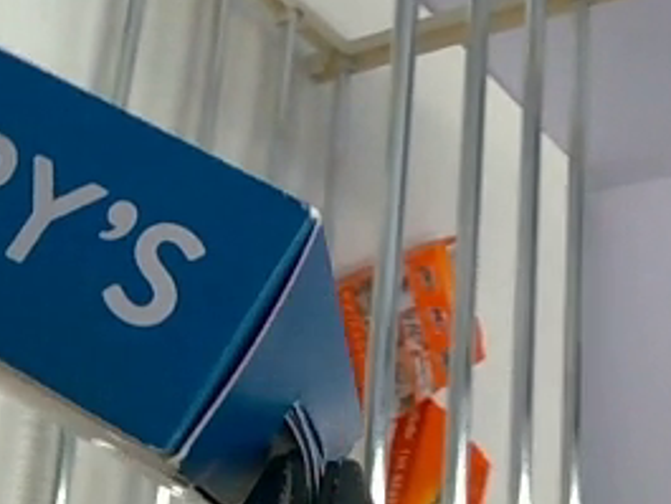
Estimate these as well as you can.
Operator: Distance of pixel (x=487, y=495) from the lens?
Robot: It's about 79.5 cm away.
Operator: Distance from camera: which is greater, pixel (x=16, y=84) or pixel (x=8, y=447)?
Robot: Pixel (x=8, y=447) is further.
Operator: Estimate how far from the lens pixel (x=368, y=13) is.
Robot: Estimated at 74.2 cm.
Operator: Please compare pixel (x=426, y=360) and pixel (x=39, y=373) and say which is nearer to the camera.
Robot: It's pixel (x=39, y=373).
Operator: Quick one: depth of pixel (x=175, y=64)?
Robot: About 56.7 cm from the camera.
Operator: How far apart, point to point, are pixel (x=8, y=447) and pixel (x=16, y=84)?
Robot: Just about 34.9 cm.
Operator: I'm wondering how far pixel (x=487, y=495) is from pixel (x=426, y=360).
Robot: ~16.9 cm
